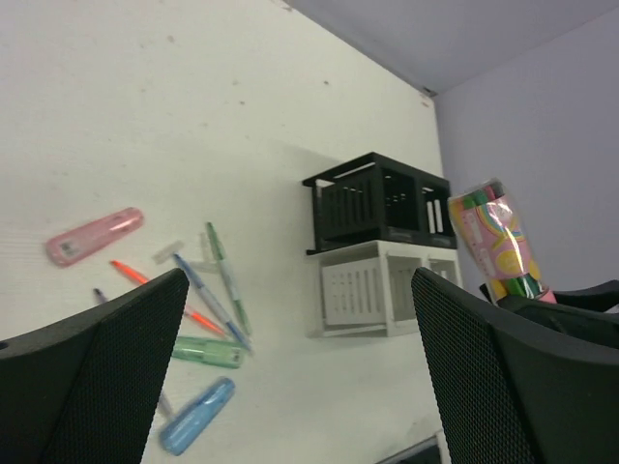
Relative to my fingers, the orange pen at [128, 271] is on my left.
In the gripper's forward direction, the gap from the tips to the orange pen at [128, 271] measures 0.131 metres.
